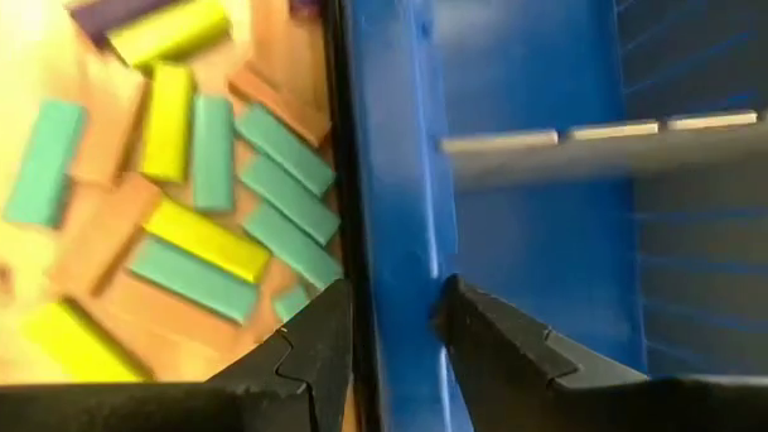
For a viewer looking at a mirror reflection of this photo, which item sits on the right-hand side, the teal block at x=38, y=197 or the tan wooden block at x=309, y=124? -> the teal block
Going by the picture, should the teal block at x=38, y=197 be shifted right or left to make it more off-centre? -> left
